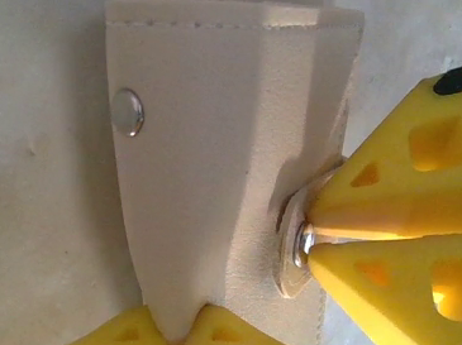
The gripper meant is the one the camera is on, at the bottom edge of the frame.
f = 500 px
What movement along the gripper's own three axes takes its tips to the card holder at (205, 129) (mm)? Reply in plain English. Should be 4 mm to the right, 42 mm up and 1 mm forward.
